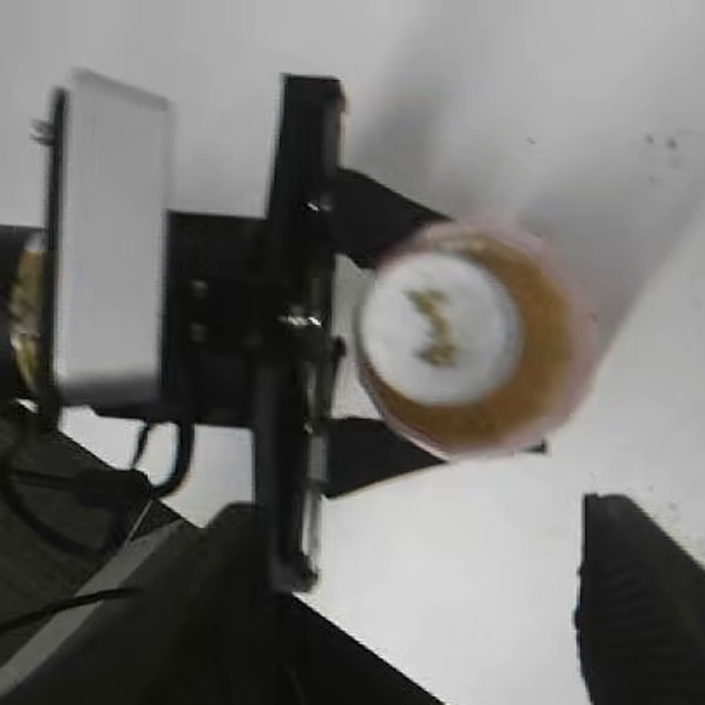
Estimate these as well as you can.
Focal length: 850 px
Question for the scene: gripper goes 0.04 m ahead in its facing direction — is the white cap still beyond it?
Yes
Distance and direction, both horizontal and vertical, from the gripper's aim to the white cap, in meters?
Right by 0.004 m, up by 0.015 m
